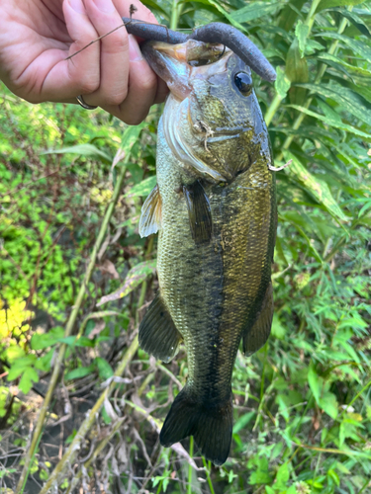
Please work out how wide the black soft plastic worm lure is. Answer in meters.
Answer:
0.012 m
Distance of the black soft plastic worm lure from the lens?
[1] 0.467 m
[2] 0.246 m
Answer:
2
